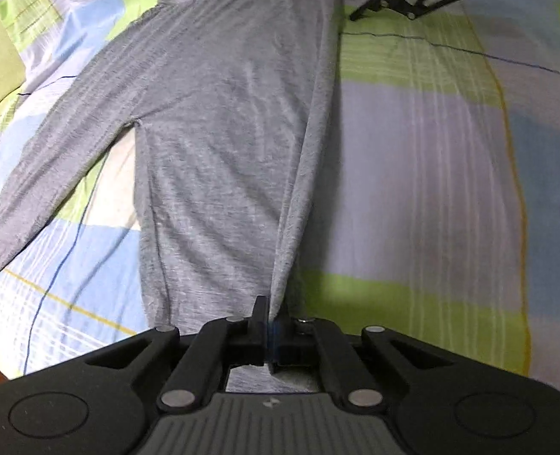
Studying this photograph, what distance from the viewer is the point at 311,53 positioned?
22.7 centimetres

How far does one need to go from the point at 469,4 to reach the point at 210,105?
290 millimetres

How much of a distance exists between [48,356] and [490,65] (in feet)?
1.34

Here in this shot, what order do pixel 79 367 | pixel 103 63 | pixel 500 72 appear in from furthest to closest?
pixel 103 63 > pixel 500 72 > pixel 79 367

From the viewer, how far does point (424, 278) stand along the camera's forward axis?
14.8cm

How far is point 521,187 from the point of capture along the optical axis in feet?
0.49

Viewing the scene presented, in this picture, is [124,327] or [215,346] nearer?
[215,346]

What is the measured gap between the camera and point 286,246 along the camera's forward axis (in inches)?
6.54

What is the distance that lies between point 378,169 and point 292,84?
3.75 inches

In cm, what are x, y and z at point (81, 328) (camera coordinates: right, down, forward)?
(-13.8, 7.0, 18.0)

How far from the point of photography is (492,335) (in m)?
0.13

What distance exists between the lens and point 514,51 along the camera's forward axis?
189mm

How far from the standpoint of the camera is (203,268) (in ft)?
0.59

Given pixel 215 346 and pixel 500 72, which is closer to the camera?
pixel 215 346

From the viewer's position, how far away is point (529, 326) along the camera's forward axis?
0.12 meters

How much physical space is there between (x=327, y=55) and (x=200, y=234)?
0.546 feet

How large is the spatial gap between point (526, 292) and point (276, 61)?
24.0 cm

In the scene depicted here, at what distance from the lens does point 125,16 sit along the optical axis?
377 millimetres

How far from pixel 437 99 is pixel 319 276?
146 mm

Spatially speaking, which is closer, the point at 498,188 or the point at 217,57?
the point at 498,188

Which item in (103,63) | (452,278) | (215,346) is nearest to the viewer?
(215,346)

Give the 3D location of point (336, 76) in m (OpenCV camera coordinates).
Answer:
(0.042, -0.111, 0.213)

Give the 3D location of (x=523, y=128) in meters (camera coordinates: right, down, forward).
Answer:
(0.168, -0.069, 0.162)
